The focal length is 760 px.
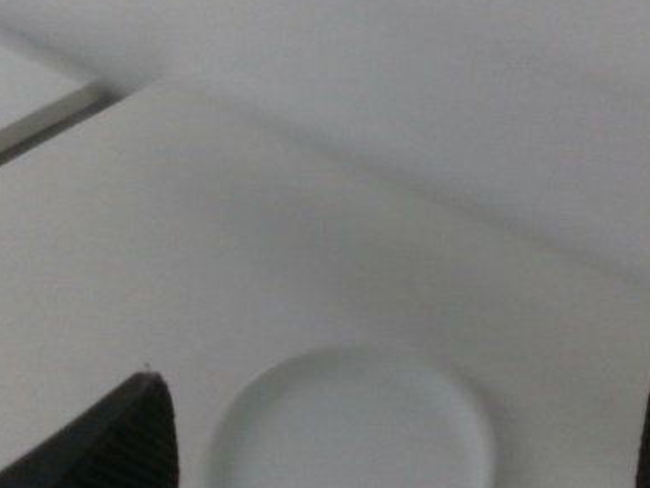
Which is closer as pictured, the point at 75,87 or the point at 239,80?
the point at 239,80

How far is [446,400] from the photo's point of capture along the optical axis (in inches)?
21.55

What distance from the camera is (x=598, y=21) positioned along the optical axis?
1.752ft

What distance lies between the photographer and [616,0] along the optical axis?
52.0 cm

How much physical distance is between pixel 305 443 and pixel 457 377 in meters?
0.123

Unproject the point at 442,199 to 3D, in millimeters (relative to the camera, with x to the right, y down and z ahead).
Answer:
(110, -42, 712)

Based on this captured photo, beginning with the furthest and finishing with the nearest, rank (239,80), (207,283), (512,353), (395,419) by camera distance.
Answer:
(239,80)
(207,283)
(512,353)
(395,419)

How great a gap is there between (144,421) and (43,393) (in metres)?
0.509

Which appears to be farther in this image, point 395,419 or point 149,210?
point 149,210

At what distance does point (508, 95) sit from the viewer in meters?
0.614

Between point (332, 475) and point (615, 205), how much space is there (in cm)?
31.3

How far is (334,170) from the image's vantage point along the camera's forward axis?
752 millimetres

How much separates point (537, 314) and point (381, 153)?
0.235 meters

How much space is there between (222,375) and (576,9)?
0.371 metres

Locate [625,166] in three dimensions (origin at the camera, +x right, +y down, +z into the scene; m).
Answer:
(0.234, -0.060, 0.585)

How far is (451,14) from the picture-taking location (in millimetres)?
604

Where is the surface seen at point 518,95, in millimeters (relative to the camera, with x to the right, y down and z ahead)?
(156, -120, 608)

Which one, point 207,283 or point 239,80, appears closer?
point 207,283

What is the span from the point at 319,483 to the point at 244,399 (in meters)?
0.084

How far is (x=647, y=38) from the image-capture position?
1.705 feet

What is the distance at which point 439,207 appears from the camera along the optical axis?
70.5cm

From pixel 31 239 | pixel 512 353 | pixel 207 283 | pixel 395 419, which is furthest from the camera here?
pixel 31 239

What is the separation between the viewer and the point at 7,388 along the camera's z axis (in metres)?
0.577
